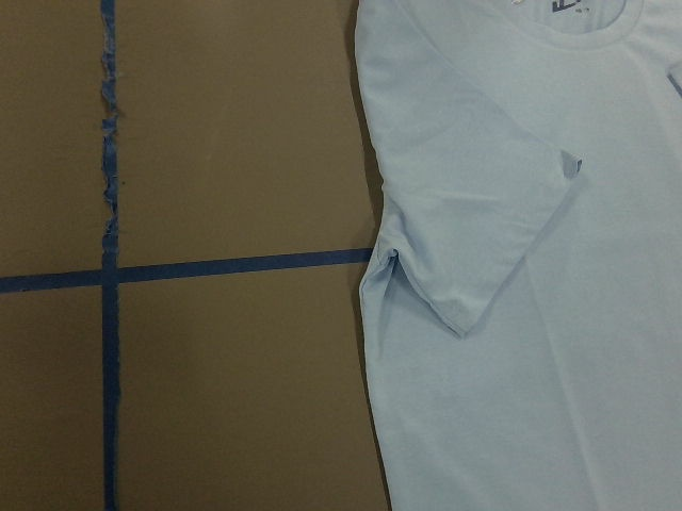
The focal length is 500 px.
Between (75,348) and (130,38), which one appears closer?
(75,348)

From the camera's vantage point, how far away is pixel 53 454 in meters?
0.28

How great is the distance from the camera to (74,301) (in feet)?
1.01

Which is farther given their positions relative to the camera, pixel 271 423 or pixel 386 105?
pixel 386 105

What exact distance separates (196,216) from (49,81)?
0.14 metres

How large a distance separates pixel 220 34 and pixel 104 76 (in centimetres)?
9.2

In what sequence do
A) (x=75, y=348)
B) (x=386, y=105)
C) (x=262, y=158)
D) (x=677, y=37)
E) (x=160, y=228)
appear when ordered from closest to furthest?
(x=75, y=348) → (x=160, y=228) → (x=262, y=158) → (x=386, y=105) → (x=677, y=37)

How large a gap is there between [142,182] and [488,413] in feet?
0.93

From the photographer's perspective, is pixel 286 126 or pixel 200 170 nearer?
pixel 200 170

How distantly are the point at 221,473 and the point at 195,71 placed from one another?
0.28m

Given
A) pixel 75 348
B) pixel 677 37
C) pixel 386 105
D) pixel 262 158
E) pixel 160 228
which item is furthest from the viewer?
pixel 677 37

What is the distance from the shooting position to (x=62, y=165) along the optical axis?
33.1cm

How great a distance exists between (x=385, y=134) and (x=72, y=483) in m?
0.31

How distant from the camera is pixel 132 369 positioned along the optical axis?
0.30 metres

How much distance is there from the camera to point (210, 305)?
0.32 meters

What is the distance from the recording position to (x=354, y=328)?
33.5 cm

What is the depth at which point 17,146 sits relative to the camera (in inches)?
12.96

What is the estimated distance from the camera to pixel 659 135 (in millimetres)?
436

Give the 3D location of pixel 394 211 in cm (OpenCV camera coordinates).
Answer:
(3.9, -3.5, 36.3)

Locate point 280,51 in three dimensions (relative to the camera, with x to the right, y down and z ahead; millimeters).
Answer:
(-48, -163, 390)

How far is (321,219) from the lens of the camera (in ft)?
1.16

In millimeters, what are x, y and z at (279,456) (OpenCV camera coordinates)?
(-38, 121, 303)

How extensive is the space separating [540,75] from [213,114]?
11.10 inches
